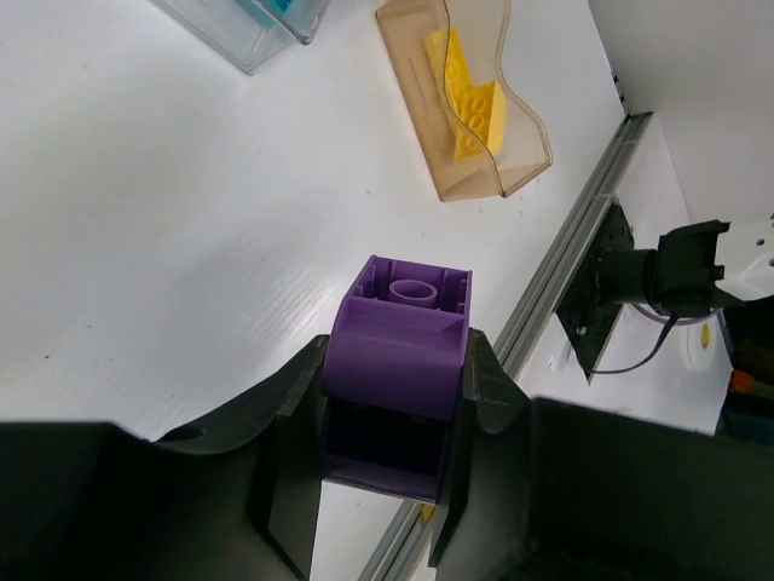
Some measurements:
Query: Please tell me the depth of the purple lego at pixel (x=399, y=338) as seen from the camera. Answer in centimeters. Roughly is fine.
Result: 11 centimeters.
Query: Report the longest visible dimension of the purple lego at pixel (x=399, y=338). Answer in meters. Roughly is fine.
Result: 0.07 meters.
